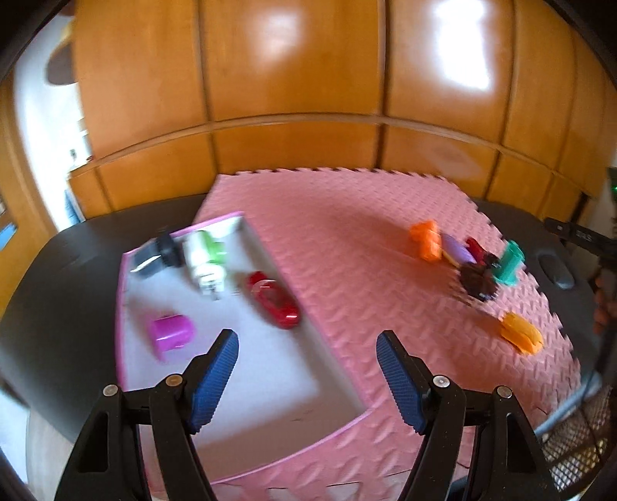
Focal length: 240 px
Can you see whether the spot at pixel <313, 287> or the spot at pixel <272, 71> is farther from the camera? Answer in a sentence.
Of the spot at pixel <313, 287> and the spot at pixel <272, 71>, the camera is farther from the spot at pixel <272, 71>.
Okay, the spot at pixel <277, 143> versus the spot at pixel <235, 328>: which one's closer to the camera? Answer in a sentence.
Looking at the spot at pixel <277, 143> and the spot at pixel <235, 328>, the camera sits closer to the spot at pixel <235, 328>.
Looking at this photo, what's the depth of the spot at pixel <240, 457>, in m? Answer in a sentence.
The distance between the lens and the spot at pixel <240, 457> is 0.139 meters.
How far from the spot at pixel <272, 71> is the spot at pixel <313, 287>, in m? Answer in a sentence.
As the crow flies, the spot at pixel <313, 287> to the spot at pixel <272, 71> is 0.430 meters.
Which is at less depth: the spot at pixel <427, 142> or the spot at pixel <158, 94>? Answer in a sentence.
In this photo, of the spot at pixel <427, 142> and the spot at pixel <158, 94>, the one closer to the camera is the spot at pixel <158, 94>.
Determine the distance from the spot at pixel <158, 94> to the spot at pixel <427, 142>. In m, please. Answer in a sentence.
A straight line from the spot at pixel <158, 94> to the spot at pixel <427, 142> would be 0.640 meters long.
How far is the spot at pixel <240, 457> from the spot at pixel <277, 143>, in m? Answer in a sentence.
distance from the spot at pixel <240, 457> to the spot at pixel <277, 143> is roughly 0.541 meters
